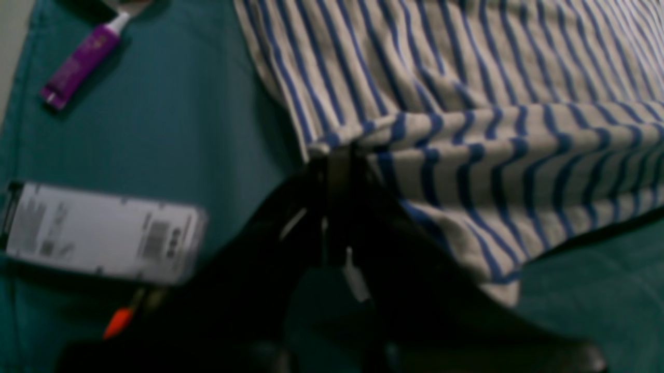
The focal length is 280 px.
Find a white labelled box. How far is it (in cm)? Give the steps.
Pixel: (101, 233)
Edge pixels: (99, 276), (111, 195)
Apparent size = sqrt((111 - 99)**2 + (276 - 195)**2) = 82 px
Actual size ~ 5.0 cm
Depth = focal length * actual size / apparent size = 280 * 5.0 / 82 = 17.1 cm
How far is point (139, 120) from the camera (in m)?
0.21
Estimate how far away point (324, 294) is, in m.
0.19
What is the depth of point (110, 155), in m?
0.21
